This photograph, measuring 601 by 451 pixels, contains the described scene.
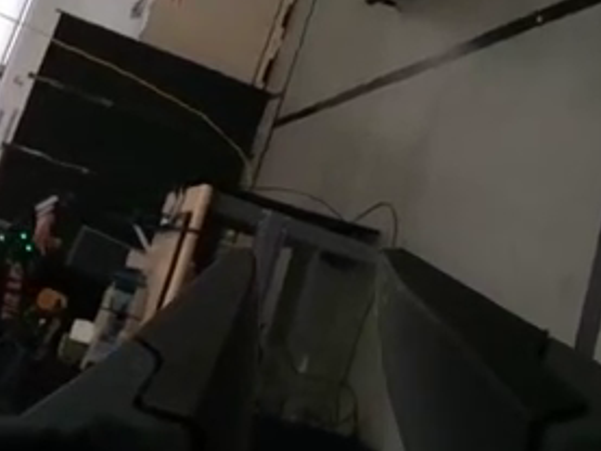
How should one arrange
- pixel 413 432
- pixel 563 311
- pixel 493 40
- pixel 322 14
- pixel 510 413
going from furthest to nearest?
pixel 322 14, pixel 493 40, pixel 563 311, pixel 413 432, pixel 510 413

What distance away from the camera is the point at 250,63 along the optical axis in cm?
529.6

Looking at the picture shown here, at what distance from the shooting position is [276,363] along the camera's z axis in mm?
3220

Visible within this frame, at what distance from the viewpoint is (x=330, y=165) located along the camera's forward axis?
4166 mm

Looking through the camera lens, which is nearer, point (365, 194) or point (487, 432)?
point (487, 432)

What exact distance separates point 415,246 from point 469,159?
1.423 ft

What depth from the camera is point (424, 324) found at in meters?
0.084

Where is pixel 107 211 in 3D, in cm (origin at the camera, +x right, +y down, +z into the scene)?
(-133.2, -10.1, 478.1)

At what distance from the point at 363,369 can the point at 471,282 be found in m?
0.700

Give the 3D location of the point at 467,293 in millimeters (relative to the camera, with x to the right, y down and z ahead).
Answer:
(21, 8, 89)

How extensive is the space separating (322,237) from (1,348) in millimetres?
1770

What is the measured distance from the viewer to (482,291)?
8.111 feet

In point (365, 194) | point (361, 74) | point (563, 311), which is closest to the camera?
point (563, 311)

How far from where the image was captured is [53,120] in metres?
4.743

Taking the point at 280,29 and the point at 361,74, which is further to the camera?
the point at 280,29

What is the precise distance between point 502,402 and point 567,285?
218.6cm

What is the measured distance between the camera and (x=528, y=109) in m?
2.570

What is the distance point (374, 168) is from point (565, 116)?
52.94 inches

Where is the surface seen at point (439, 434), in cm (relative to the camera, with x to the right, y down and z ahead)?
(1.6, 2.3, 8.2)

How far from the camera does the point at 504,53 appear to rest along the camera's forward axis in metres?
2.836

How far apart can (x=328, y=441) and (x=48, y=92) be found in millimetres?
3348

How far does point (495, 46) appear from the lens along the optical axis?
9.575ft

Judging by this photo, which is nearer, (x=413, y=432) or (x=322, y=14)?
(x=413, y=432)
